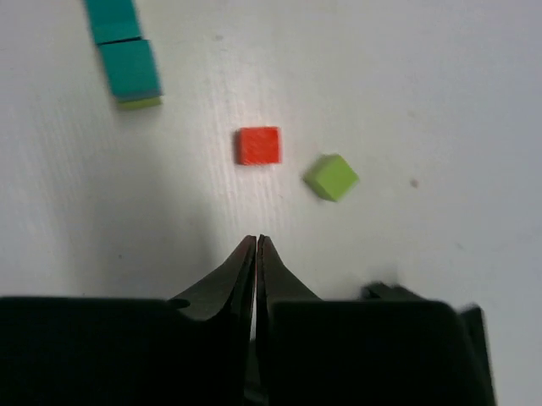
Reading this photo right to left, which comes first, the teal block at (129,61) or the red cube at (258,143)? -> The red cube
Would a person facing the camera see the teal block at (129,61) to the right of the lime green block at (330,177)? -> Yes
Turn the image upside down: which of the lime green block at (330,177) or the teal block at (129,61) would now appear lower? -> The teal block
